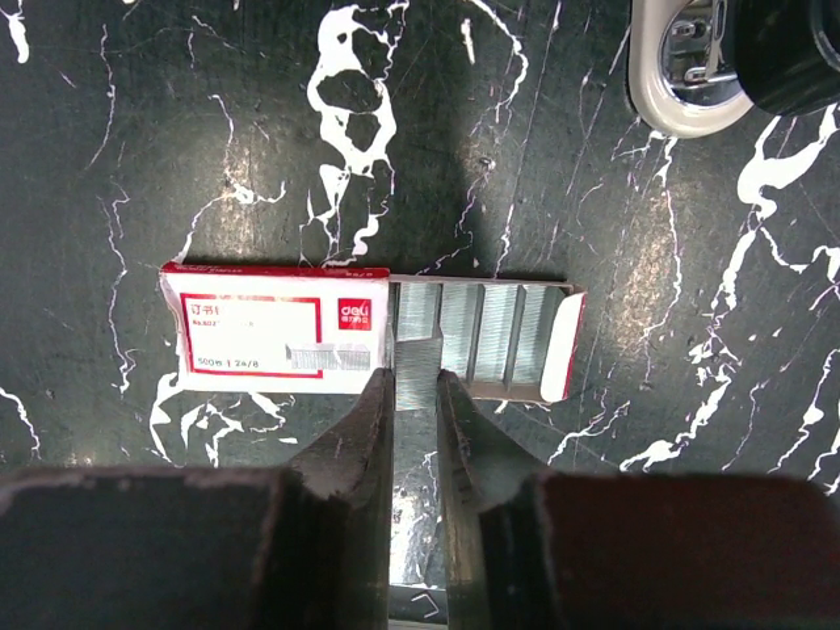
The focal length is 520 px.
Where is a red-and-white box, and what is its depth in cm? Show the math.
Position in the image: (260, 328)
Edges: (177, 326), (386, 333)
Span in the image = sqrt((386 - 177)**2 + (333 - 326)**2) = 209 px
Actual span ~ 6.4 cm
Depth = focal length * actual span / span in the image = 520 * 6.4 / 209 = 15.9 cm
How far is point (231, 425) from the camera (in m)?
0.182
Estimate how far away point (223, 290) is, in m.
0.153
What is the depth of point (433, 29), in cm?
13.9
